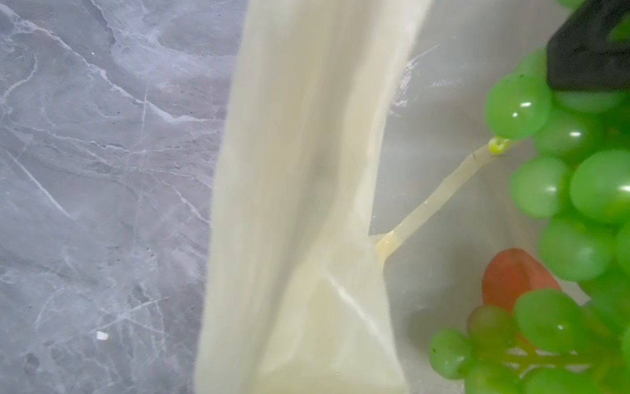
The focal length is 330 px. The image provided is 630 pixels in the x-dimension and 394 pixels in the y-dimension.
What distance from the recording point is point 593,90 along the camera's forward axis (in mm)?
73

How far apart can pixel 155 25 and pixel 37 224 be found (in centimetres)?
15.6

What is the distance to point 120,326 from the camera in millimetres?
169

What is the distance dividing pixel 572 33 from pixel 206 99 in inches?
8.15

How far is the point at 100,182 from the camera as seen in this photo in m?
0.207

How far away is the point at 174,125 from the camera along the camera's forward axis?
0.223 metres

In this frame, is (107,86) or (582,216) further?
(107,86)

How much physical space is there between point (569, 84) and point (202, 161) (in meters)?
0.186

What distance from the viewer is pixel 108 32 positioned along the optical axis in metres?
0.266

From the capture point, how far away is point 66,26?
0.272 meters

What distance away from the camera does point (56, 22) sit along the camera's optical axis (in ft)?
0.901

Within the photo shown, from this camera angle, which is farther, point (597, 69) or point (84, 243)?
point (84, 243)

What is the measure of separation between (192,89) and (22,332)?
15.6 cm

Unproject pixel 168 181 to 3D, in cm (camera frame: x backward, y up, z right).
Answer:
(-20.4, 0.8, -8.5)

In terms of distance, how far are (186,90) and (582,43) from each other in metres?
0.223

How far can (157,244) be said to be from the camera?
18.6cm

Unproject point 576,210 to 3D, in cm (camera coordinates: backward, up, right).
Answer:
(-8.3, -0.4, 7.3)

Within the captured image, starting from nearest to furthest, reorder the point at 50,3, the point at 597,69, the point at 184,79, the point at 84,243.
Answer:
the point at 597,69 < the point at 84,243 < the point at 184,79 < the point at 50,3

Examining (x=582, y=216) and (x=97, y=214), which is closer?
(x=582, y=216)

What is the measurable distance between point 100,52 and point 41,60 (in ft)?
0.130

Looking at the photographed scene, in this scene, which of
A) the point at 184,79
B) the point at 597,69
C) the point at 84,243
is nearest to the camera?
the point at 597,69

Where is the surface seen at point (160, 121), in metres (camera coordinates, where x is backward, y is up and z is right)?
(-0.225, 0.045, -0.098)

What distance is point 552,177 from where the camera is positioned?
0.085 m
